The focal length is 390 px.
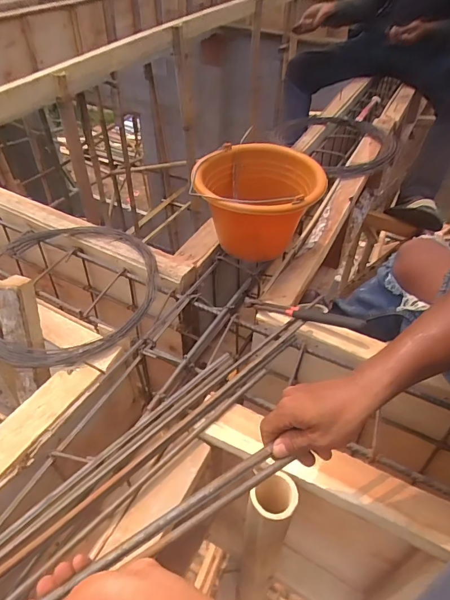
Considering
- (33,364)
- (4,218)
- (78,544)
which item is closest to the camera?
(78,544)

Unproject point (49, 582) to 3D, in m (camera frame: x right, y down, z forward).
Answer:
(-0.150, 0.242, 0.335)

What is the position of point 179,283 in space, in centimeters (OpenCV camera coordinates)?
(-9.0, -3.2, 77.3)

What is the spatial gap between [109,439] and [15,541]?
0.33 metres

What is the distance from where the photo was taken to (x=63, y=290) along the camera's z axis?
100.1 centimetres

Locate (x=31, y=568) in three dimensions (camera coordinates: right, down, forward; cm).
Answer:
(-21.7, 30.1, 43.9)

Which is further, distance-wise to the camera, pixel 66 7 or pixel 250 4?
pixel 250 4

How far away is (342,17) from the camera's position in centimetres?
138.5

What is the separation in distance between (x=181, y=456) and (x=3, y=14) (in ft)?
7.17

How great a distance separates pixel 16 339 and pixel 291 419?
47.0 centimetres

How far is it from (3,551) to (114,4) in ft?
7.54

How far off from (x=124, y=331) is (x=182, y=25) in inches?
74.52

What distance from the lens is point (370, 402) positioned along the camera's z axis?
0.36 m

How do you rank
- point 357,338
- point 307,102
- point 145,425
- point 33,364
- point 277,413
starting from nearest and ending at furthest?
point 277,413, point 145,425, point 33,364, point 357,338, point 307,102

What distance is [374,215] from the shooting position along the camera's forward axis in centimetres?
146.5

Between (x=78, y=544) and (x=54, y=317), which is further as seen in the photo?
(x=54, y=317)

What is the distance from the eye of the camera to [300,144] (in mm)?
1215

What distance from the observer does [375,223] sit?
4.919 feet

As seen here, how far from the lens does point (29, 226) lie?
890mm

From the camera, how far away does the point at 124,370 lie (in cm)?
65.6

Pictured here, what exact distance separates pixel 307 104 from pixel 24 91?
1070mm

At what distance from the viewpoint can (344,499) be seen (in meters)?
0.49

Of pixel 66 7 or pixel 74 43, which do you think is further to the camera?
pixel 74 43
